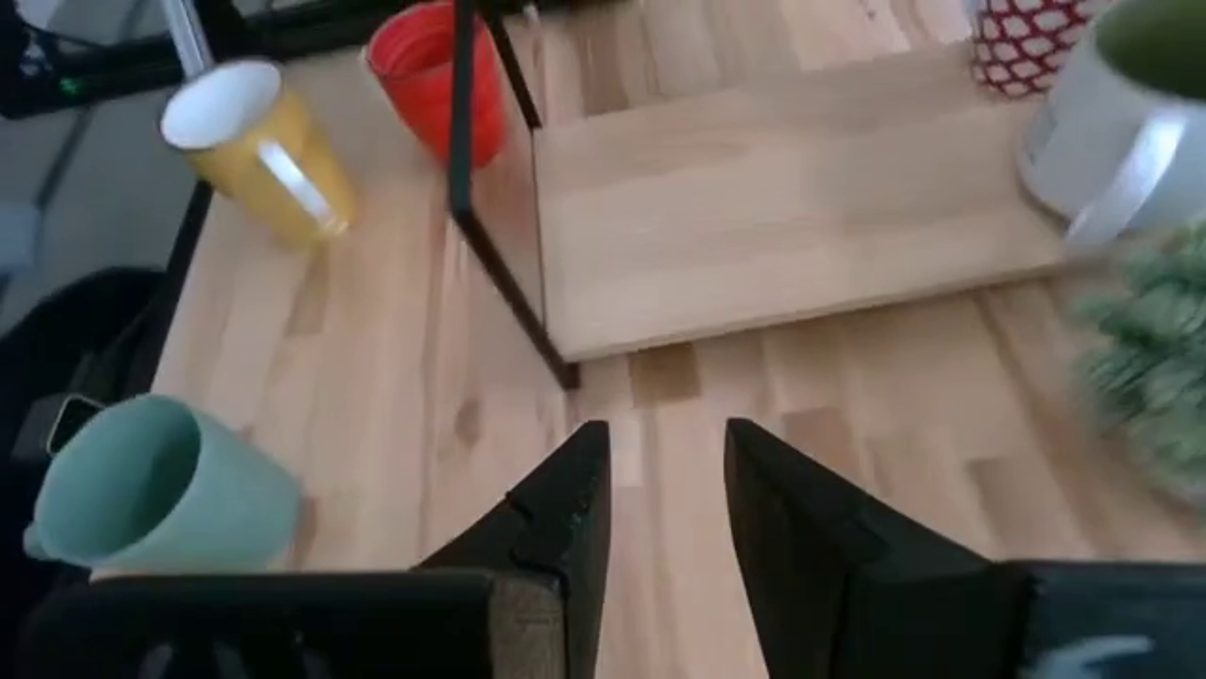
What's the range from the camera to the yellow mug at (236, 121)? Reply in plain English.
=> In camera coordinates, the yellow mug at (236, 121) has a depth of 41.9cm.
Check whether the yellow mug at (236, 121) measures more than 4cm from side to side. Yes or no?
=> Yes
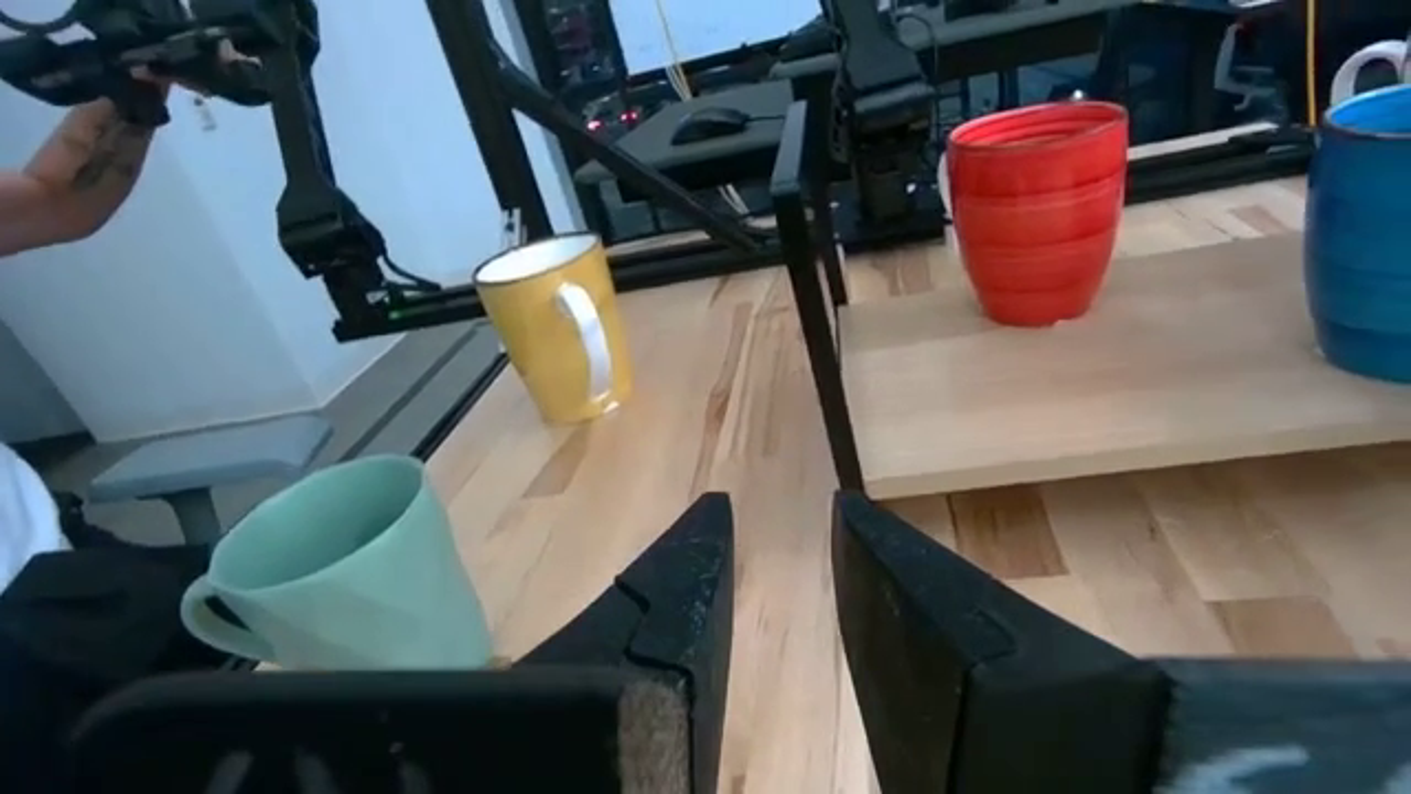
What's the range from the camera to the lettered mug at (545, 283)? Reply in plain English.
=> In camera coordinates, the lettered mug at (545, 283) has a depth of 46.4cm.
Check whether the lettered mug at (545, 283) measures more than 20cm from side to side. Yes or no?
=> No
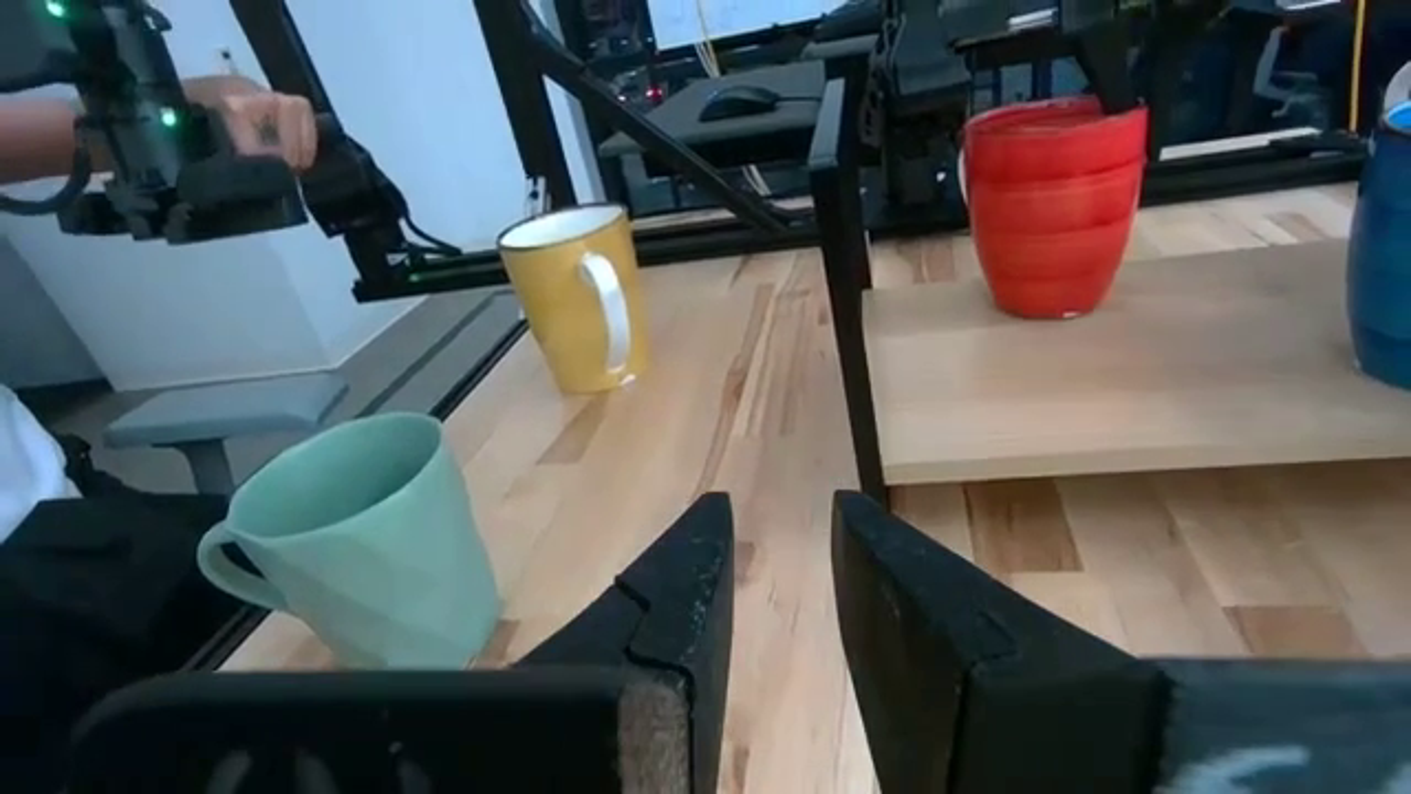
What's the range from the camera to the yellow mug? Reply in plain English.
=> In camera coordinates, the yellow mug has a depth of 46.1cm.
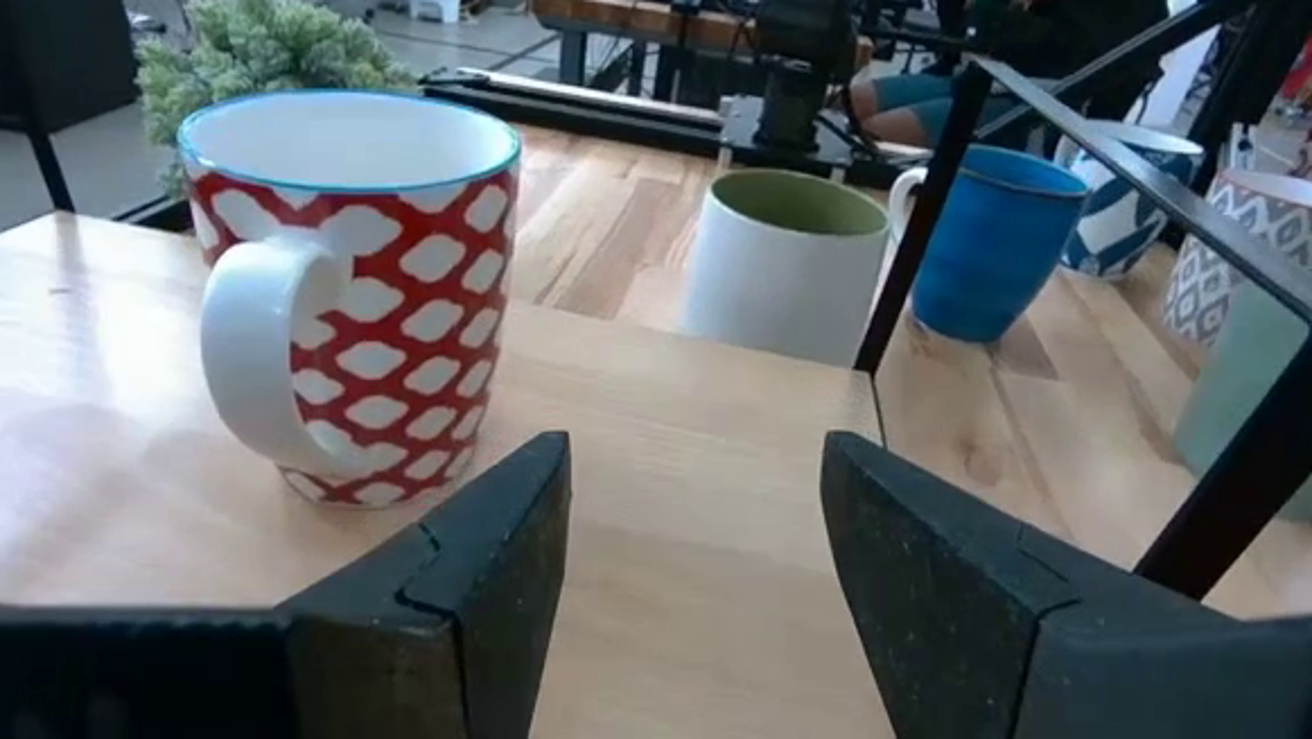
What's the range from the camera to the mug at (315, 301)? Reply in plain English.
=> In camera coordinates, the mug at (315, 301) has a depth of 16.7cm.
